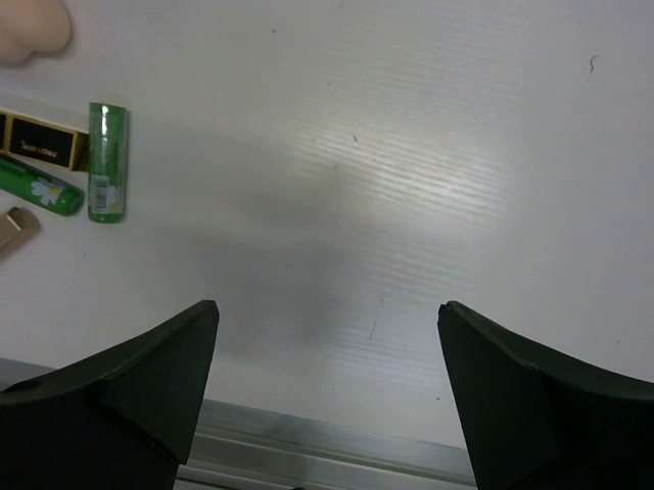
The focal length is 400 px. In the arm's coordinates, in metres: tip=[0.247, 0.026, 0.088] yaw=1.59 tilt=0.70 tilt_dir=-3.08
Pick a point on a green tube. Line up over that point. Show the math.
Green tube: pixel (107, 161)
Spot straight below the gripper: (334, 257)
Offset right in the picture ≈ -0.128 m
Offset up in the picture ≈ 0.059 m
Picture right, in the arm's axes = (cos(yaw), sin(yaw)) = (cos(1.59), sin(1.59)) = (-0.019, 1.000)
Picture up, in the arm's axes = (-sin(yaw), cos(yaw)) = (-1.000, -0.019)
Move = offset right × picture right + offset up × picture up = -0.128 × (-0.019, 1.000) + 0.059 × (-1.000, -0.019) = (-0.057, -0.129) m
New position = tip + move = (0.247, 0.026) + (-0.057, -0.129) = (0.190, -0.103) m
Length of the move = √((-0.057)² + (-0.129)²) = 0.141 m
Lined up before moving (within 0.02 m)? 0.141 ≥ 0.02, so no
